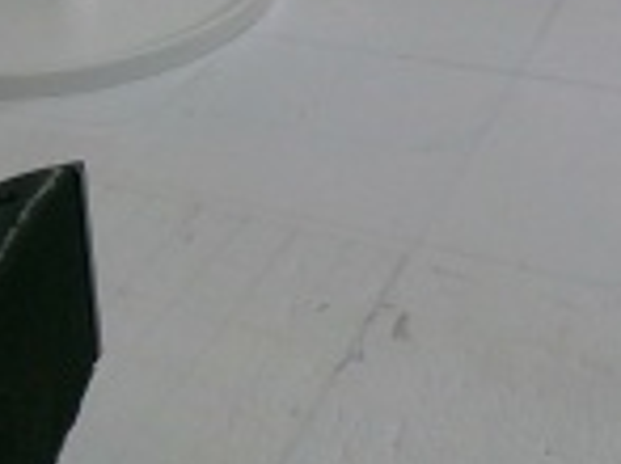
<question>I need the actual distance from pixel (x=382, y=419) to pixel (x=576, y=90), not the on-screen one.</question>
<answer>Approximately 19.4 cm.</answer>
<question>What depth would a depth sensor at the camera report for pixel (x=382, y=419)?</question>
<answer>Maybe 24.6 cm.</answer>
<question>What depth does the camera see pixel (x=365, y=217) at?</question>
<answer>Somewhere near 31.7 cm.</answer>
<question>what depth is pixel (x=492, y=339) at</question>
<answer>26.7 cm from the camera.</answer>
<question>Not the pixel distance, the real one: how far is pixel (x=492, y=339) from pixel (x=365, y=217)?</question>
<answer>It comes to 7.0 cm.</answer>
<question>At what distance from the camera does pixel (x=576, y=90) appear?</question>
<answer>The camera is 37.8 cm from pixel (x=576, y=90).</answer>
